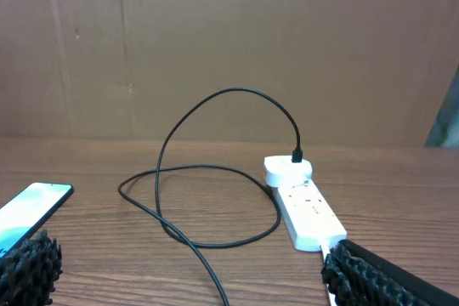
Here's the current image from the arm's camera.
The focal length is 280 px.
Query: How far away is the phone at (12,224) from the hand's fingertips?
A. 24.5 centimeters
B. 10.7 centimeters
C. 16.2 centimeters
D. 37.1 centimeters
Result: D
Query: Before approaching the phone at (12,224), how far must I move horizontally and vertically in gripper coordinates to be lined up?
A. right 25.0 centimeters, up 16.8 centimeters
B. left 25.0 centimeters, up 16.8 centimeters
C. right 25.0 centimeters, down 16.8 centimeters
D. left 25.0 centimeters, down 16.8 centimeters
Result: D
